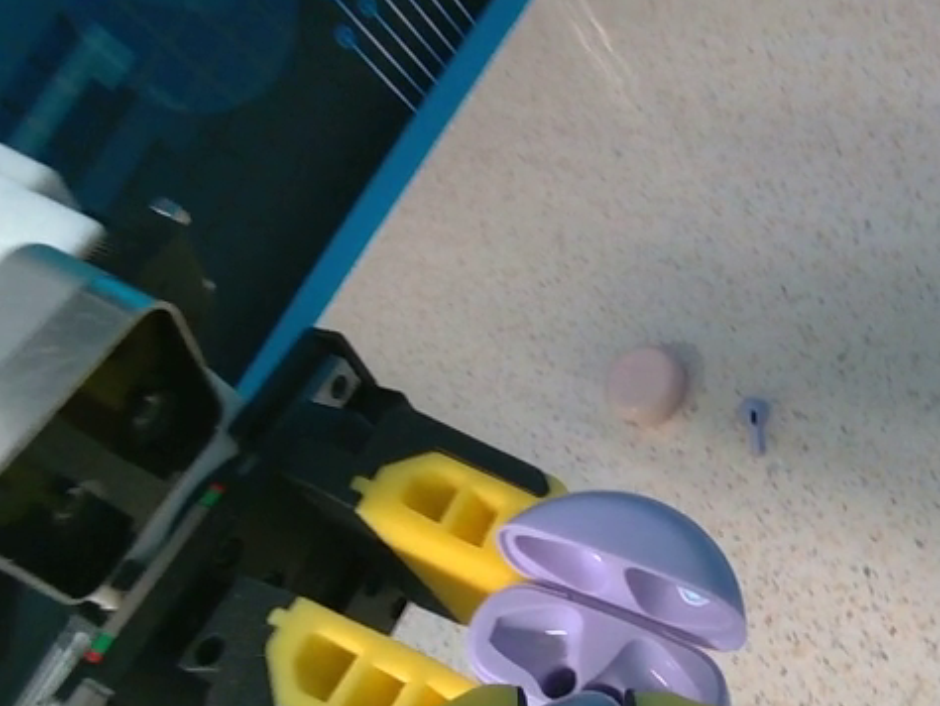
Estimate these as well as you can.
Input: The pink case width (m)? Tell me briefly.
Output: Something like 0.047 m.
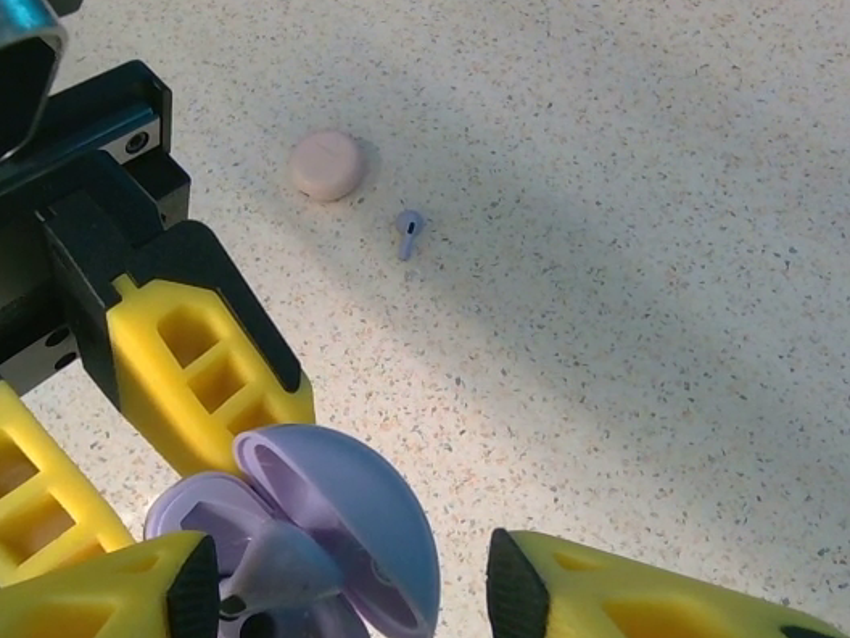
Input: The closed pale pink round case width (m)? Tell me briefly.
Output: Something like 0.048 m.
